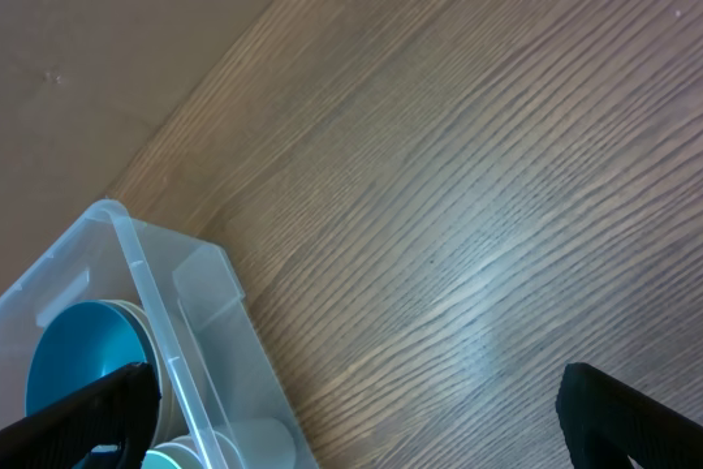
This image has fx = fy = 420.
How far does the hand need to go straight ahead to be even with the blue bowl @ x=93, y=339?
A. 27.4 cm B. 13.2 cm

A

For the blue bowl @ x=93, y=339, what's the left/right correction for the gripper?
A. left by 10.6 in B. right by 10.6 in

A

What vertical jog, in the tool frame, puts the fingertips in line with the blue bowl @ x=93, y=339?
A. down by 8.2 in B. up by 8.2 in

A

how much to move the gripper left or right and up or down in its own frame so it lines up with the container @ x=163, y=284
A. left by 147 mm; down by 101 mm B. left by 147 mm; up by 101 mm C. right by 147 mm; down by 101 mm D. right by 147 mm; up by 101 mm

A

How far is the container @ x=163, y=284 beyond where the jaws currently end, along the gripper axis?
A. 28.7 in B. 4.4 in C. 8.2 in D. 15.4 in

C

